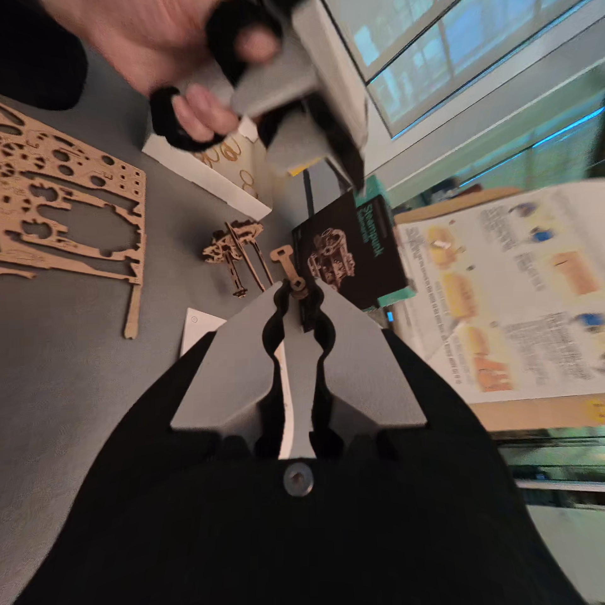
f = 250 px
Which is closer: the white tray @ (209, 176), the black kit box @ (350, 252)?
Going with the white tray.
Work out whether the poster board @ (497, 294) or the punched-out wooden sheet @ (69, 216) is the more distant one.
The poster board is the more distant one.
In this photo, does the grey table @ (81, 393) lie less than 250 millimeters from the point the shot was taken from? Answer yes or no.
Yes.
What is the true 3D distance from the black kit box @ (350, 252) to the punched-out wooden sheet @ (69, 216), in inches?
Roughly 12 inches in a straight line.
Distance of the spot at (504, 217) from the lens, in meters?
Estimated at 0.38 meters.
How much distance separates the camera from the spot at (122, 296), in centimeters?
Maybe 22 centimeters.
